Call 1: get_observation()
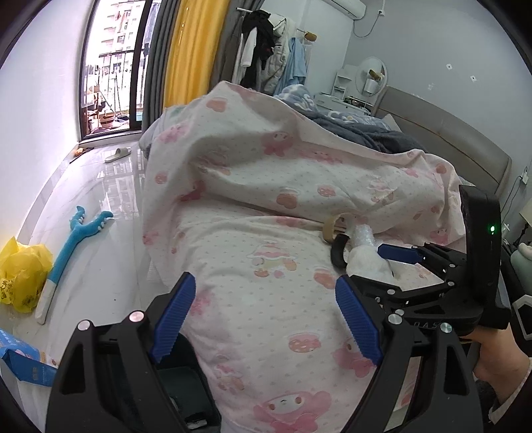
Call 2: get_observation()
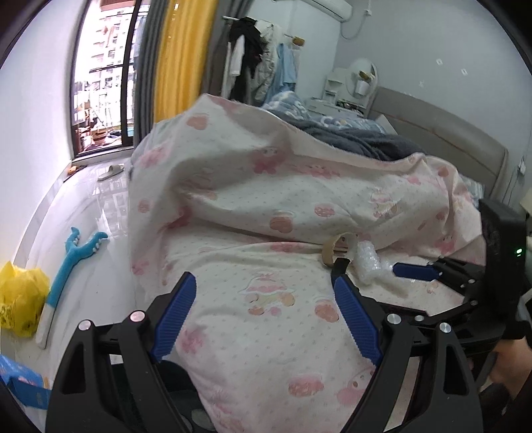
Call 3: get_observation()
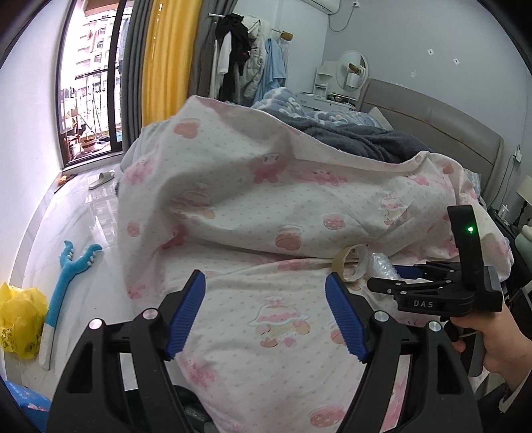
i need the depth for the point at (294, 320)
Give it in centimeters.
The point at (294, 320) appears at a camera distance of 18.3 centimeters.
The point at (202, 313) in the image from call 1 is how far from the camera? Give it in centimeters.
From where the picture was taken, the point at (202, 313) in the image from call 1 is about 21.1 centimeters away.
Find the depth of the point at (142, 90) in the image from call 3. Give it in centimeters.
The camera is separated from the point at (142, 90) in the image from call 3 by 116.9 centimeters.
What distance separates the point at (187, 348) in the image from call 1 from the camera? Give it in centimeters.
From where the picture was taken, the point at (187, 348) in the image from call 1 is about 30.2 centimeters away.
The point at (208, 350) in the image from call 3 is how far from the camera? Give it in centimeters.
As far as I can tell, the point at (208, 350) in the image from call 3 is 16.3 centimeters from the camera.
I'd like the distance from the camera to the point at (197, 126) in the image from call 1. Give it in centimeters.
The camera is separated from the point at (197, 126) in the image from call 1 by 25.3 centimeters.
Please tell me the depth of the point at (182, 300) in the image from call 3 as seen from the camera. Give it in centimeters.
The point at (182, 300) in the image from call 3 sits 8.8 centimeters from the camera.
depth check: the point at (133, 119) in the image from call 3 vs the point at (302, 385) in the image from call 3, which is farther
Of the point at (133, 119) in the image from call 3 and the point at (302, 385) in the image from call 3, the more distant from the viewpoint is the point at (133, 119) in the image from call 3.
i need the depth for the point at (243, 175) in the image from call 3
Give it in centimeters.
Measured from the camera, the point at (243, 175) in the image from call 3 is 24.6 centimeters away.
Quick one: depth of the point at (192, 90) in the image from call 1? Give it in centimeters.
The point at (192, 90) in the image from call 1 sits 148.4 centimeters from the camera.
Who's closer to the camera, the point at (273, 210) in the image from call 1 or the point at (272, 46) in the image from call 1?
Of the point at (273, 210) in the image from call 1 and the point at (272, 46) in the image from call 1, nearest the camera position is the point at (273, 210) in the image from call 1.
